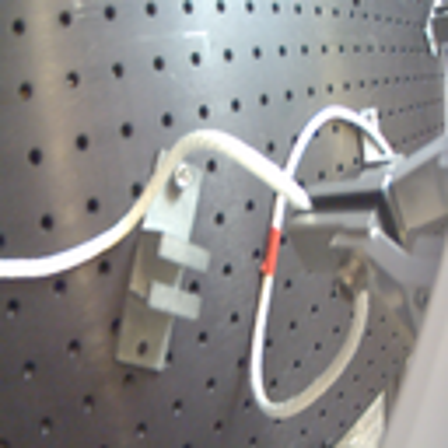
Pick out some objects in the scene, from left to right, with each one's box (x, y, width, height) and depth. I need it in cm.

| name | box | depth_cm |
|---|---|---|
| metal bracket | [116, 164, 94, 207] | 17.0 |
| metal bracket | [360, 108, 32, 60] | 31.6 |

